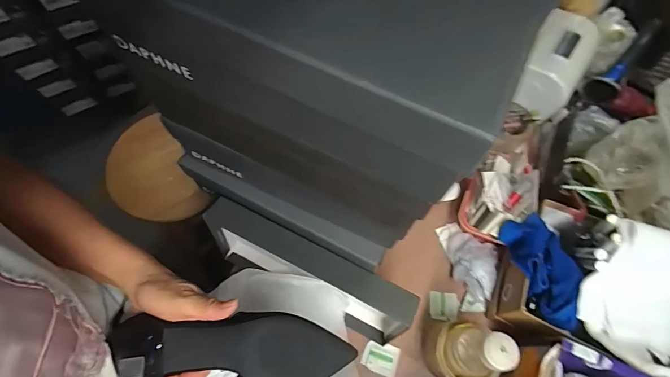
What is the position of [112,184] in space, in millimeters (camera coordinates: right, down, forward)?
(-480, -8, 768)

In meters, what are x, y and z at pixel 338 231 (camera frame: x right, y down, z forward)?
(0.005, 0.053, 0.443)

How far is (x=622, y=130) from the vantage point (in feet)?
1.919

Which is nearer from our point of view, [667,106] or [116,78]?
[667,106]

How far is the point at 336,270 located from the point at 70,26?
1132 millimetres

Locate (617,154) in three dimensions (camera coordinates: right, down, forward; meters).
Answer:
(0.434, -0.053, 0.548)

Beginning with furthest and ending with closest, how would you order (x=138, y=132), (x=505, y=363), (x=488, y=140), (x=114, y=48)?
1. (x=114, y=48)
2. (x=138, y=132)
3. (x=505, y=363)
4. (x=488, y=140)

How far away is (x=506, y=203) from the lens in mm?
589

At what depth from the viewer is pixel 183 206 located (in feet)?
2.455

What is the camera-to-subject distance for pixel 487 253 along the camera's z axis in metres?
0.597

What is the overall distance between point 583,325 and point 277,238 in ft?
1.394

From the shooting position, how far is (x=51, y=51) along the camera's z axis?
3.562 feet

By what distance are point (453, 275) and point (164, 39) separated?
53.5 cm

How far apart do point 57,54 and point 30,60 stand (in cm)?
7.2

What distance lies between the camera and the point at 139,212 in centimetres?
73.8

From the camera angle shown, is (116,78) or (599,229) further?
(116,78)

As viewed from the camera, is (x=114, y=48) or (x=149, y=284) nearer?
(x=149, y=284)

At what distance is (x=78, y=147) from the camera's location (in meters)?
1.303

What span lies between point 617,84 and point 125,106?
149.3 centimetres

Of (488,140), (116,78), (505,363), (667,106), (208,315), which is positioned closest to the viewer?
(488,140)

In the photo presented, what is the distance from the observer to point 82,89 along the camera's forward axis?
1225 mm

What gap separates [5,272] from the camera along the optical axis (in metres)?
0.237

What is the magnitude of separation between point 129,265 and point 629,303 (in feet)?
1.989
